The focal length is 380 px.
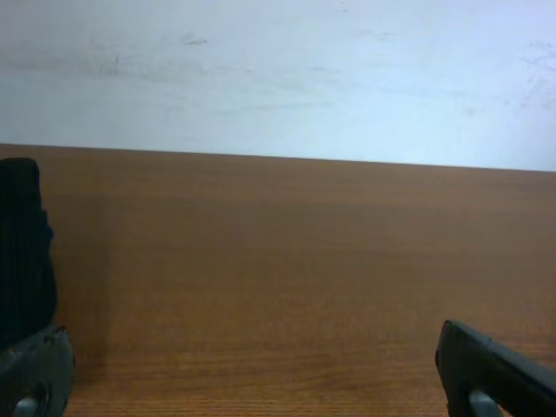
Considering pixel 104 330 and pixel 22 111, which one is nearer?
pixel 104 330

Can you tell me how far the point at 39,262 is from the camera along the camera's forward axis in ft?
0.924

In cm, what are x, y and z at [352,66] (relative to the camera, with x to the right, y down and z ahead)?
(11.2, -21.5, 57.4)

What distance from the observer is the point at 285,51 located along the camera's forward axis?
55.2 cm

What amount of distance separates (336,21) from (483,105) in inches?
11.25

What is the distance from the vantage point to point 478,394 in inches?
3.30

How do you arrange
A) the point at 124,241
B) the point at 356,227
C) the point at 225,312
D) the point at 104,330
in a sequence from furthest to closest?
the point at 356,227, the point at 124,241, the point at 225,312, the point at 104,330

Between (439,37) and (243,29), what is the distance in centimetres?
29.0

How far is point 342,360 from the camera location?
0.297 meters

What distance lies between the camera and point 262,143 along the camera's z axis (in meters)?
0.617

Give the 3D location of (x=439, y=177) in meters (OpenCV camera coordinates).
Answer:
(0.264, -0.050, 0.629)

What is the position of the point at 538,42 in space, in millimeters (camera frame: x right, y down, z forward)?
(394, -252, 586)

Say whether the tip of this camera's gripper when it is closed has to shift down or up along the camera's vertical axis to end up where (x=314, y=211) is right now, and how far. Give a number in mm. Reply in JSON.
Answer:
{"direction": "up", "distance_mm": 30}

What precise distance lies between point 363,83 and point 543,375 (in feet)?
1.879

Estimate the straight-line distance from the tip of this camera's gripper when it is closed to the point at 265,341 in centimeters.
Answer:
22.2

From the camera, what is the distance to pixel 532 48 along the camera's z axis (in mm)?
590

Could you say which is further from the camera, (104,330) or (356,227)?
(356,227)

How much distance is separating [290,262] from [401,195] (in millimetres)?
246

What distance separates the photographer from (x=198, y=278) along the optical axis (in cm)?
35.8

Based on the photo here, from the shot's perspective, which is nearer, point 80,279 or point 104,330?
point 104,330

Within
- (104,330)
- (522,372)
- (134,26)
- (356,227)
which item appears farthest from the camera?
(134,26)

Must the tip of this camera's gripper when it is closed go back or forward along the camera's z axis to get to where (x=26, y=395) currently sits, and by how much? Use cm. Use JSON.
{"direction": "back", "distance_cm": 2.1}

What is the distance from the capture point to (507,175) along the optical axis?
0.670m

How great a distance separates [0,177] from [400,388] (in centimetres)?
37.5

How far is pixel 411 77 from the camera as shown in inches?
23.29

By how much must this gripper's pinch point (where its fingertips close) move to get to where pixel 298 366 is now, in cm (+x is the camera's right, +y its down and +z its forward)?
(2.1, 8.7, 19.3)

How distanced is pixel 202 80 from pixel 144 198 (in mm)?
206
